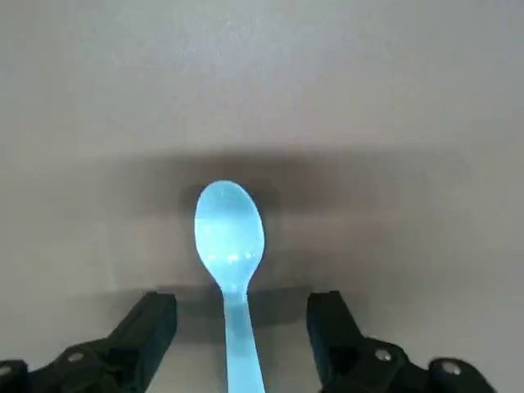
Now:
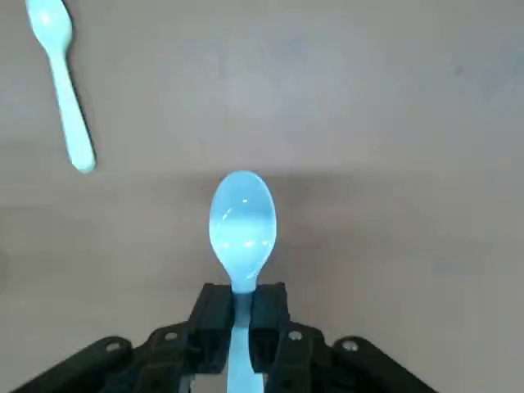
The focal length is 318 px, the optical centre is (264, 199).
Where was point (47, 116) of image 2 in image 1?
out of view
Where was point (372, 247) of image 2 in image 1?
out of view
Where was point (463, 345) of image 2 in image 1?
out of view
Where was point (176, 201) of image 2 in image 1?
out of view
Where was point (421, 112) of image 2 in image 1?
out of view
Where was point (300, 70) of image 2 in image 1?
out of view
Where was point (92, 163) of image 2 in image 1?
out of view
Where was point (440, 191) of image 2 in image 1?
out of view
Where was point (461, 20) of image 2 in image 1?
out of view
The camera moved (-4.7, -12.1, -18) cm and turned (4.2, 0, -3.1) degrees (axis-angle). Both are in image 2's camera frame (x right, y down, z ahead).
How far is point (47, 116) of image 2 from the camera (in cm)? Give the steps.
In image 1: out of view, so can't triangulate
Estimated depth ≈ 28.9 cm
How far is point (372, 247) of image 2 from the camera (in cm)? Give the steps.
In image 1: out of view, so can't triangulate
Estimated depth ≈ 31.4 cm
